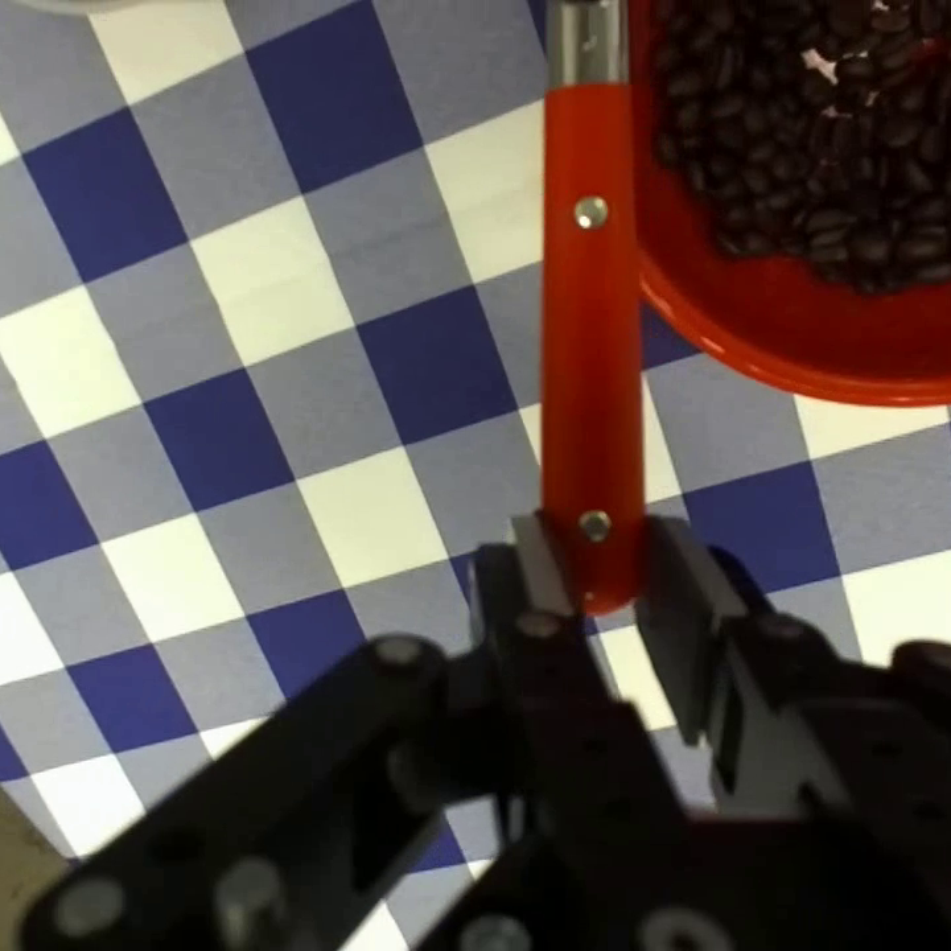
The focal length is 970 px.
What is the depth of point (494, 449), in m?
0.320
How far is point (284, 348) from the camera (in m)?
0.319
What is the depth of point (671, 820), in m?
0.087
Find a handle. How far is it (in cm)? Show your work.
Location: (591, 272)
Edges: (543, 307), (637, 307)
Apparent size = 637 − 543 = 94 px
Physical size ≈ 1.6 cm
Depth = focal length × physical size ÷ apparent size = 970 × 1.6 ÷ 94 = 16.5 cm
